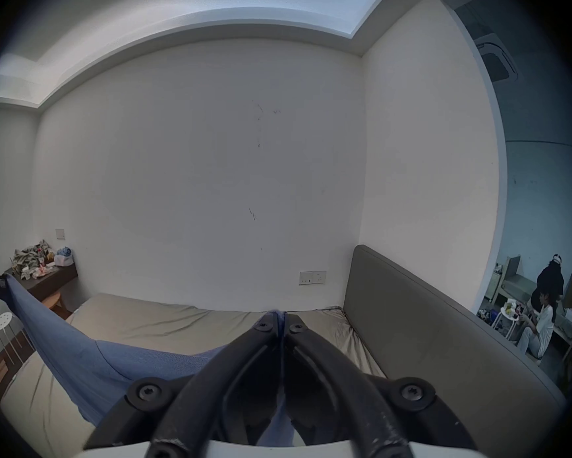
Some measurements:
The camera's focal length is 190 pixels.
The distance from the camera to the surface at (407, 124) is 67.6 cm.
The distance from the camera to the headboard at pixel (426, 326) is 49.4 cm.
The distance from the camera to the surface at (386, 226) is 90.7 cm.
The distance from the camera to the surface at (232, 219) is 105.2 cm.
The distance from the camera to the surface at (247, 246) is 109.6 cm.
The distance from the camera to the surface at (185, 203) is 99.2 cm.
